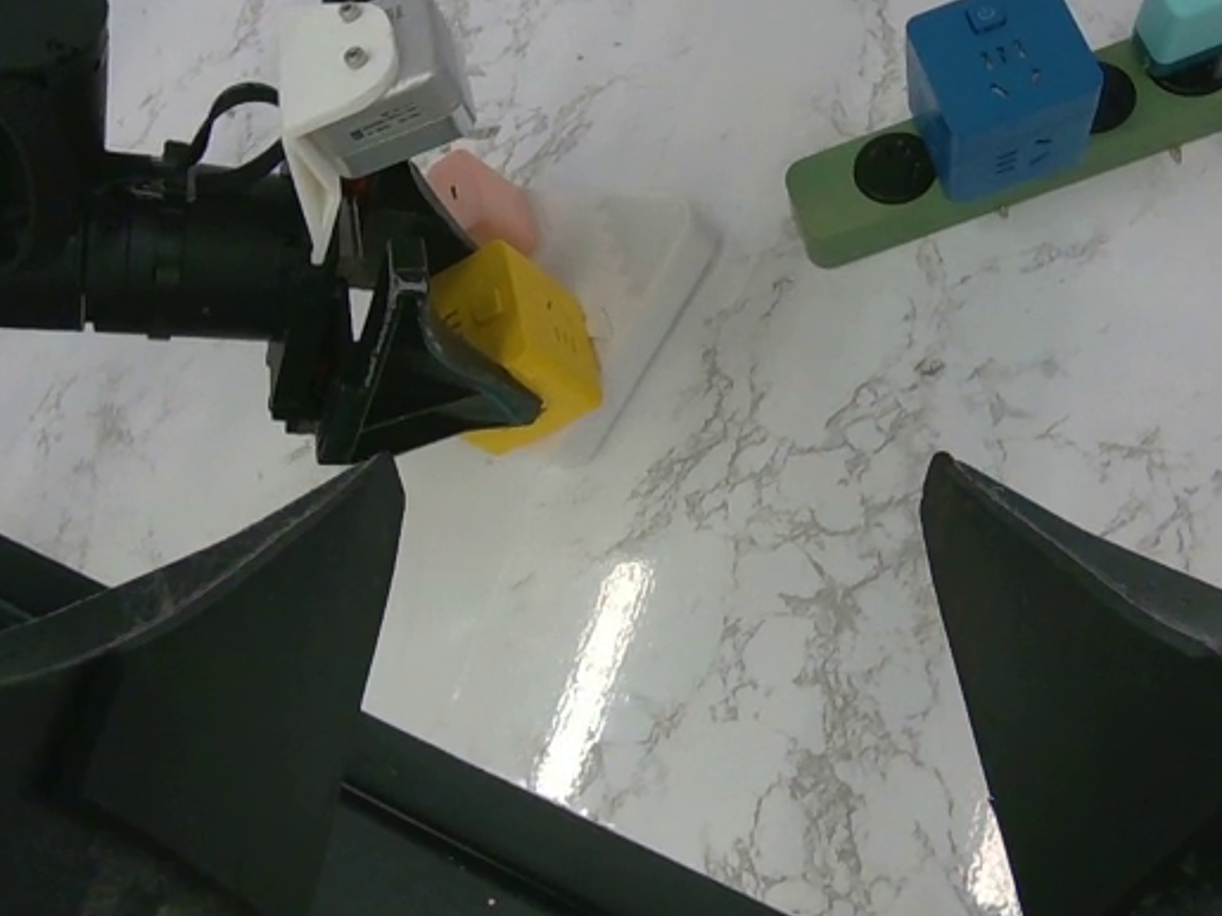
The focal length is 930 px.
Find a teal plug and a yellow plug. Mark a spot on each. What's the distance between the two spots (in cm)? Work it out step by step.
Teal plug: pixel (1204, 1), depth: about 35.6 cm
Yellow plug: pixel (518, 316), depth: about 35.3 cm
Gap in the image plane: about 29.2 cm
Depth gap = 35.6 - 35.3 = 0.3 cm
Distance = sqrt(gap in the image plane^2 + depth gap^2) = sqrt(29.2^2 + 0.3^2) = 29.2 cm
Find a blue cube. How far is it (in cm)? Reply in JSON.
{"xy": [1002, 72], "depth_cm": 35.2}
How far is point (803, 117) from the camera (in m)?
0.47
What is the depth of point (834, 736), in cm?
36.9
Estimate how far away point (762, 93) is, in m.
0.48
